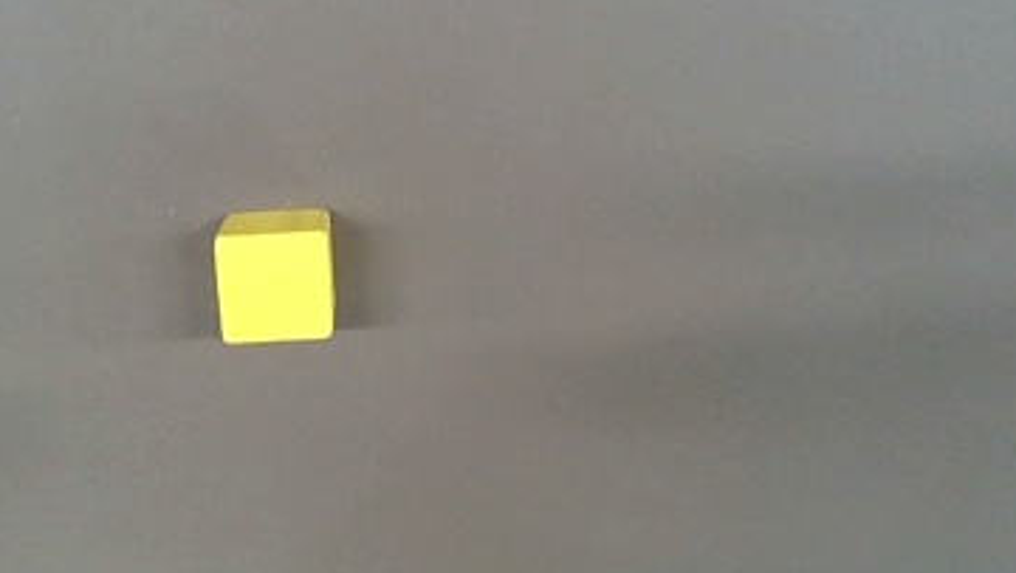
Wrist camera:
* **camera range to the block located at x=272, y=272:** 47.8 centimeters
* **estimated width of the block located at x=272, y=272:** 5.2 centimeters
